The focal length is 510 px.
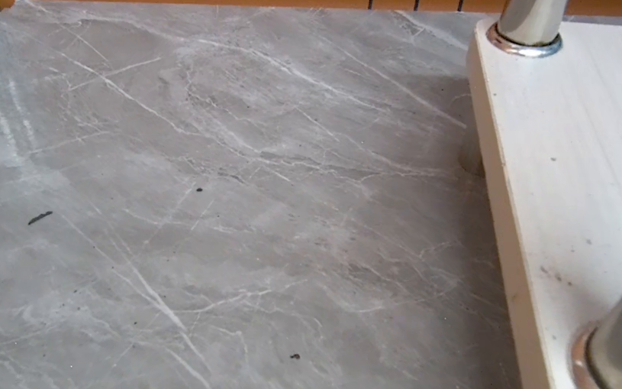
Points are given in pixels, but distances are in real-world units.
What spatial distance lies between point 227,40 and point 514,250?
277 mm

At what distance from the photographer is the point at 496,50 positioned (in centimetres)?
23.7

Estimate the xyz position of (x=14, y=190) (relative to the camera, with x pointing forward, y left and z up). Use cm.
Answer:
(25.2, 15.4, 0.1)

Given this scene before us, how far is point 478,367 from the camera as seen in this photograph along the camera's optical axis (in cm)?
19.7

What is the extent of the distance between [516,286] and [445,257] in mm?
87

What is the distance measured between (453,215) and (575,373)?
0.137 m

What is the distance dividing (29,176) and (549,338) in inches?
9.80

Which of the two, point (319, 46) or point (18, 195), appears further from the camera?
point (319, 46)

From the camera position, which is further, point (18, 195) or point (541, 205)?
point (18, 195)

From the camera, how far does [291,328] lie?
0.205 meters

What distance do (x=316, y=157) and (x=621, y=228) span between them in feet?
0.512

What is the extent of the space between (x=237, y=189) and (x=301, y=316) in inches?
3.14

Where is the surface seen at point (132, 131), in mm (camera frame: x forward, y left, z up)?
(293, 105, 33)

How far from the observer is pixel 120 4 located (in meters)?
0.410

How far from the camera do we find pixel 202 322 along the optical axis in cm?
20.4

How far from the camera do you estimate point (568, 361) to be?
0.412 ft

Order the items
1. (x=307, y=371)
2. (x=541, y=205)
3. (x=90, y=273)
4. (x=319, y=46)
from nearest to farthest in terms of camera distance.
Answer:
(x=541, y=205) < (x=307, y=371) < (x=90, y=273) < (x=319, y=46)

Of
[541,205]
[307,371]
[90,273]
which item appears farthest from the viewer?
[90,273]

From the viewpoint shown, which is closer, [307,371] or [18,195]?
[307,371]

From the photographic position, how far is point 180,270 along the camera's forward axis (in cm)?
22.3

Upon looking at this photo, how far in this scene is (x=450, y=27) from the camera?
1.313 feet

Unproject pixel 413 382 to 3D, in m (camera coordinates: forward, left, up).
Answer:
(0.191, -0.037, -0.066)

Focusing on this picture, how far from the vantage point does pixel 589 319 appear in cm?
13.5
